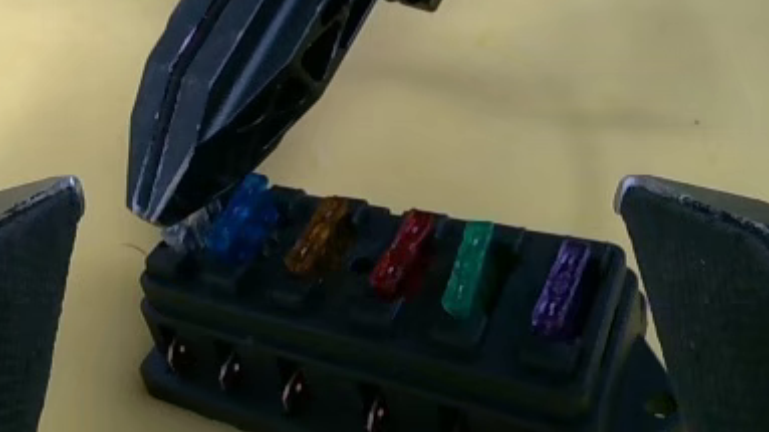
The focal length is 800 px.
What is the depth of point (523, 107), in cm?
21.3
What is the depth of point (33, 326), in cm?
8.5
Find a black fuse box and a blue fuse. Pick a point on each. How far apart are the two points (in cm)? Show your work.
Black fuse box: at (498, 418), depth ≈ 13.1 cm
Blue fuse: at (233, 242), depth ≈ 15.2 cm
Offset across the image ≈ 5.3 cm
Depth offset = 15.2 - 13.1 = 2.1 cm
Total distance = √(offset across the image² + depth offset²) = √(5.3² + 2.1²) = 5.7 cm
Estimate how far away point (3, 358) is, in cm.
7.7
